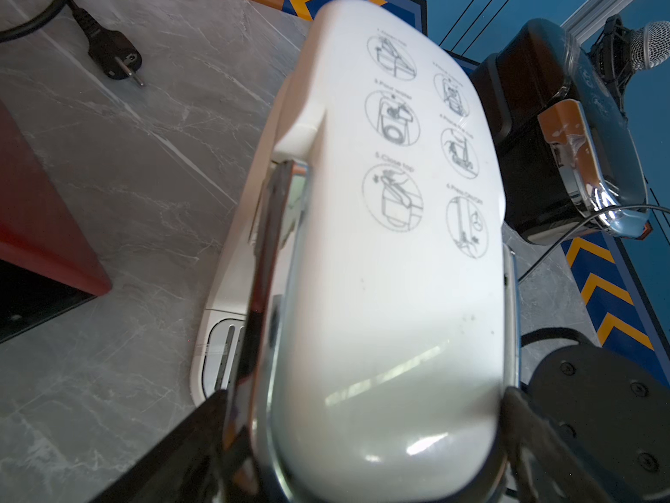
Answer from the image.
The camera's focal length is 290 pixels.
how far do my fingers have to go to hit the white machine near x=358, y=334, each way
No need to be exact. -> For the tool tip to get to the white machine, move it 0 centimeters to the left, 4 centimeters up and 1 centimeter back.
